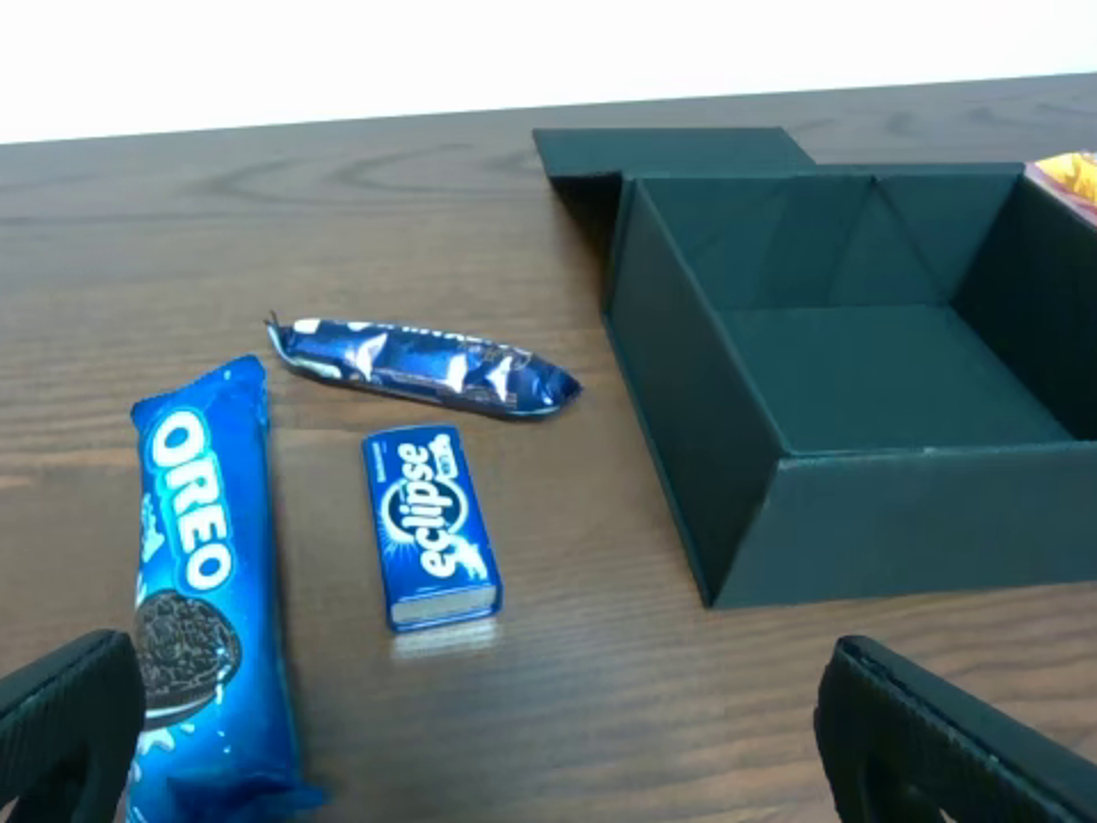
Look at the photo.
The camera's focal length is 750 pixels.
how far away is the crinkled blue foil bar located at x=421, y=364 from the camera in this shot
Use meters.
0.327 meters
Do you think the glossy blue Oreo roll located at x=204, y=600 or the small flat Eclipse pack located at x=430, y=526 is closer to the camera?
The glossy blue Oreo roll
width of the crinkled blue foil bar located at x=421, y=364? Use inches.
1.3 inches
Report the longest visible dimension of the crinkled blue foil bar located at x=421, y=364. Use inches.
5.6 inches
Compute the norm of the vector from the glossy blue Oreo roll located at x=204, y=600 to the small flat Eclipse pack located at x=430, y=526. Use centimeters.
7.9 centimeters
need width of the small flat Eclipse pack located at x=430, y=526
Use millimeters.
37 millimeters
